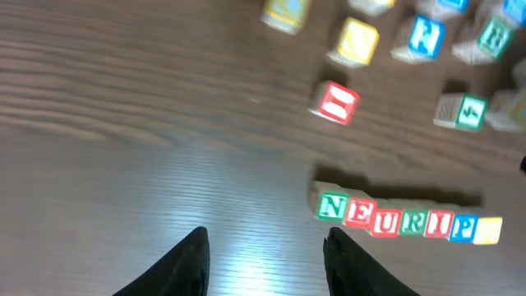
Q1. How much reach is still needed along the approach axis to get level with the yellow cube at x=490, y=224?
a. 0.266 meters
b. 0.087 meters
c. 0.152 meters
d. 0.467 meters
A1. c

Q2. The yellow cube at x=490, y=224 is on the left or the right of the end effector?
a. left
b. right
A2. b

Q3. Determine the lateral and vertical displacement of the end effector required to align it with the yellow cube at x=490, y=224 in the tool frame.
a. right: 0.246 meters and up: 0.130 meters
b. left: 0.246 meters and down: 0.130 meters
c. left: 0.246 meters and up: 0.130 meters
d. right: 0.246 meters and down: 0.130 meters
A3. d

